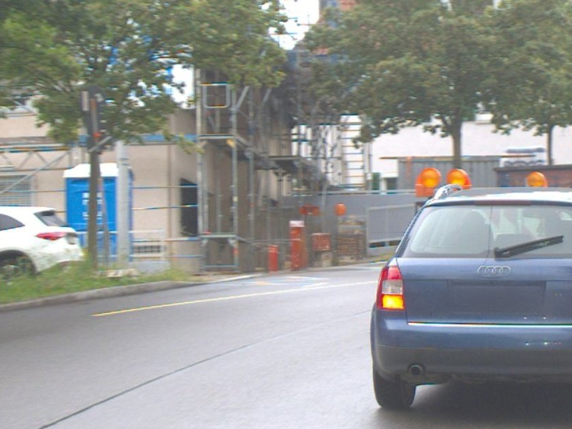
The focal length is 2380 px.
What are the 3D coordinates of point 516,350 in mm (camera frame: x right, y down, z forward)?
(1340, 791, 13914)

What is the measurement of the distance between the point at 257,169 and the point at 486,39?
9961mm

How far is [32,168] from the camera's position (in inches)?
1989

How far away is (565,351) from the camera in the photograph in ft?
45.6

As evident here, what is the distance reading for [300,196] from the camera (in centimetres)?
5772

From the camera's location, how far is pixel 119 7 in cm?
3304

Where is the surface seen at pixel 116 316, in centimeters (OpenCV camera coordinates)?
(-194, 115, 2712)

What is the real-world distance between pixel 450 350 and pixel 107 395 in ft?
12.2

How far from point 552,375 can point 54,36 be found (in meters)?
18.0

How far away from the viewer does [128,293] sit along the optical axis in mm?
31750

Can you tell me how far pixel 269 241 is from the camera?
51437mm

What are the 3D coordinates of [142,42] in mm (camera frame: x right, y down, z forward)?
(-2114, -2519, 35087)

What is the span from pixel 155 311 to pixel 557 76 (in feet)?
79.5

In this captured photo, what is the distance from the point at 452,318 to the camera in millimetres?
14058

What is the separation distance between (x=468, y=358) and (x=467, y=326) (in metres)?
0.19

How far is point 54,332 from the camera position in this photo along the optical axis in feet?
81.0

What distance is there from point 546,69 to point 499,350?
37448 mm

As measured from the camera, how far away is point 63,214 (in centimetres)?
4085
